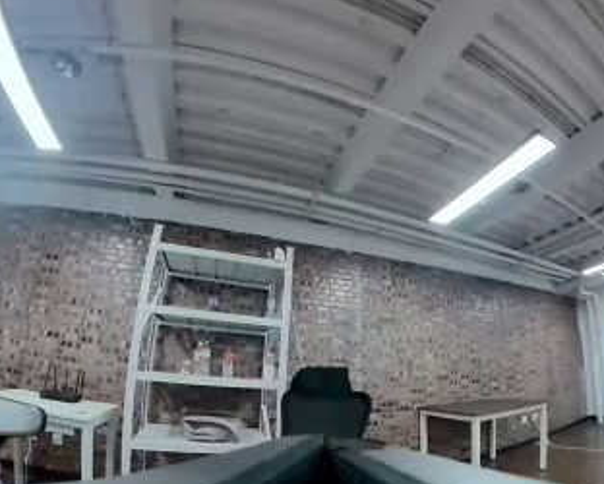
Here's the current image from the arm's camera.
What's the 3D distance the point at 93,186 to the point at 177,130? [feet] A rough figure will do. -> 3 ft.
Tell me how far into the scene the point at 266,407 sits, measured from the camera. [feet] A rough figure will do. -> 7 ft.
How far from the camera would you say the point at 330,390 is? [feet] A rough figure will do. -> 5 ft.
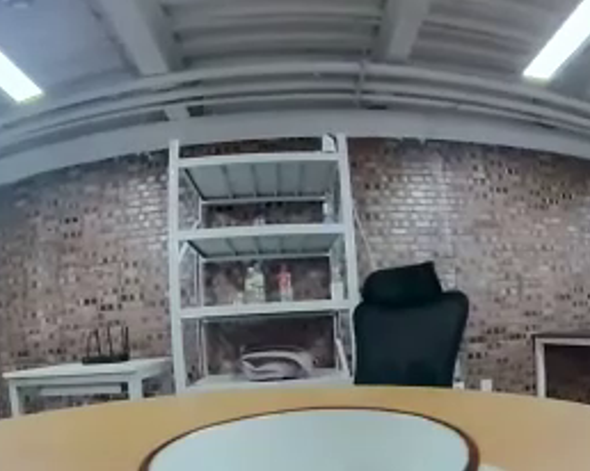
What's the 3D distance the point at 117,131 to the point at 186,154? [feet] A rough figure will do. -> 2 ft.
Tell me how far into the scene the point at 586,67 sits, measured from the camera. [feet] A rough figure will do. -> 8 ft.
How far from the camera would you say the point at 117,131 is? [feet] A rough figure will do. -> 9 ft.
